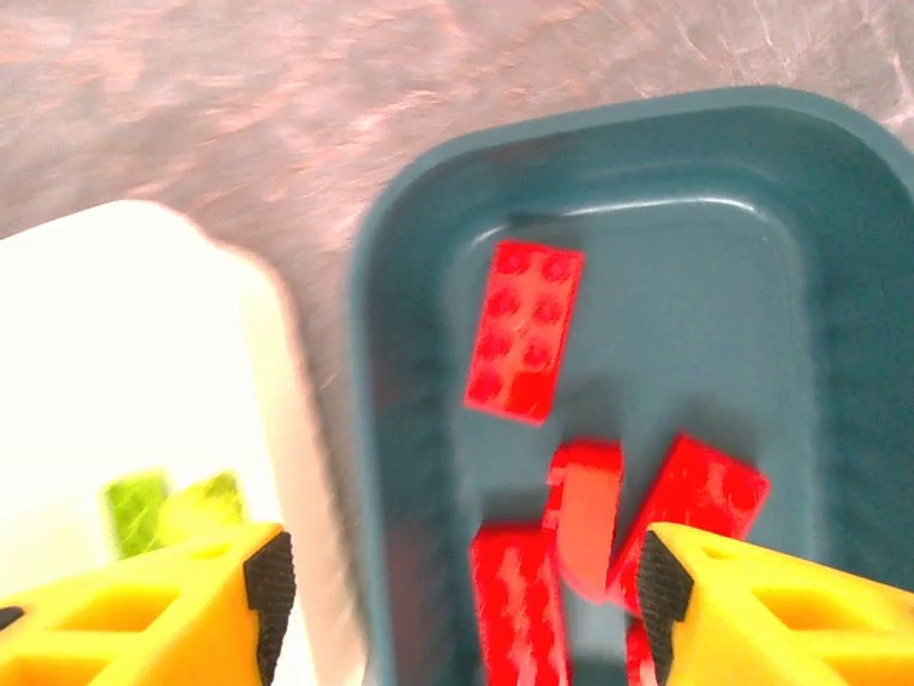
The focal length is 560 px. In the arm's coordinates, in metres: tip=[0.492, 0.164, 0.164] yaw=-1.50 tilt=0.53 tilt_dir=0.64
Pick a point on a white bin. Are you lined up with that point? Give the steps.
White bin: at (130, 359)
Going straight down, the gripper lands at: (566, 421)
Gap right in the image: about -0.218 m
Gap up in the image: about 0.022 m
Image right, in the arm's axes = (cos(yaw), sin(yaw)) = (cos(-1.50), sin(-1.50)) = (0.071, -0.997)
Image up, in the arm's axes = (-sin(yaw), cos(yaw)) = (0.997, 0.071)
Move = gap right * image right + gap up * image up = -0.218 * (0.071, -0.997) + 0.022 * (0.997, 0.071) = (0.006, 0.219) m
Target = tip + move = (0.492, 0.164) + (0.006, 0.219) = (0.498, 0.383) m
Length of the move = sqrt(0.006^2 + 0.219^2) = 0.219 m
Lined up (within 0.02 m)? 0.219 >= 0.02, so no
